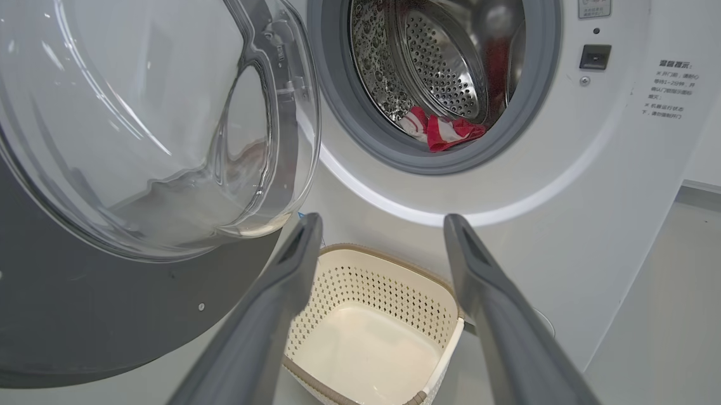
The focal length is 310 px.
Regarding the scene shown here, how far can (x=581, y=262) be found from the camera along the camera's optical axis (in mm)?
336

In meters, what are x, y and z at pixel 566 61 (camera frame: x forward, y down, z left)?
(0.261, -0.125, -0.182)

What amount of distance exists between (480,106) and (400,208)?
0.36 m

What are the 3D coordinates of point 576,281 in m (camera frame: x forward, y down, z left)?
(0.352, 0.091, -0.251)

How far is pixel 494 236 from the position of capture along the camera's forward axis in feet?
1.26

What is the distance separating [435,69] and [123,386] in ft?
2.73

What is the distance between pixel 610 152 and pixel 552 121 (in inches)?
2.28

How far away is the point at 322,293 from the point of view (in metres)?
0.56

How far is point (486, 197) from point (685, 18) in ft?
0.78

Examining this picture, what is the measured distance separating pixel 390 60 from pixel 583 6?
1.570ft

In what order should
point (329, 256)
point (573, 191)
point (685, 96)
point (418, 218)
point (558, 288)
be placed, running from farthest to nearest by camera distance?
point (329, 256), point (418, 218), point (558, 288), point (573, 191), point (685, 96)

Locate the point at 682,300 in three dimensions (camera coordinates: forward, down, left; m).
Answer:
(0.520, 0.177, -0.576)

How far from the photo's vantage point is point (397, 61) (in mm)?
681

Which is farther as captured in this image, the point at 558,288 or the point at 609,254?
the point at 558,288

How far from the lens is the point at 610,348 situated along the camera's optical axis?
1.551 ft

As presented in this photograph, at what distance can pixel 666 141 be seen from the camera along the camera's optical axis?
0.771 ft

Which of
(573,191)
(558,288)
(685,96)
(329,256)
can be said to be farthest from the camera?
(329,256)

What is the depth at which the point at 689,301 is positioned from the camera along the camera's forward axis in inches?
20.34

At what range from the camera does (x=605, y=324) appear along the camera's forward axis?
0.36m

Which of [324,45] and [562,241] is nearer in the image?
[562,241]

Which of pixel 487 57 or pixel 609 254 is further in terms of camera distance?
pixel 487 57

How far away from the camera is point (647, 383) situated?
426mm

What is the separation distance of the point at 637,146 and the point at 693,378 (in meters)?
0.43
